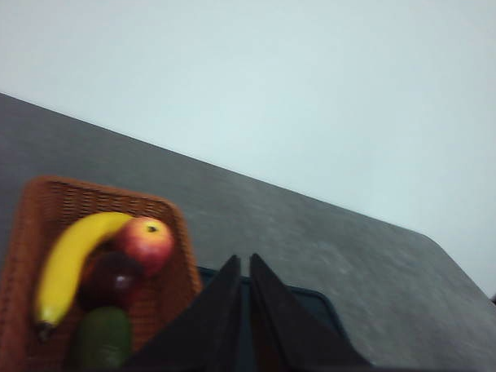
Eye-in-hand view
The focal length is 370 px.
- left/right shift for the brown wicker basket seen at (28, 225) (cm): 22.9 to the left
- alignment offset from the tool axis to the avocado seen at (103, 338) (cm): 12.5 to the left, 17.3 down
- the dark maroon fruit seen at (110, 275) lateral displacement relative to the gripper (cm): 14.1 to the left
- fingertip-to-red-orange peach-like fruit seen at (147, 244) lateral offset (cm): 11.6 to the left
- left/right shift for the banana seen at (70, 262) (cm): 18.5 to the left
- fingertip approach distance the brown wicker basket seen at (28, 225) (cm): 24.4
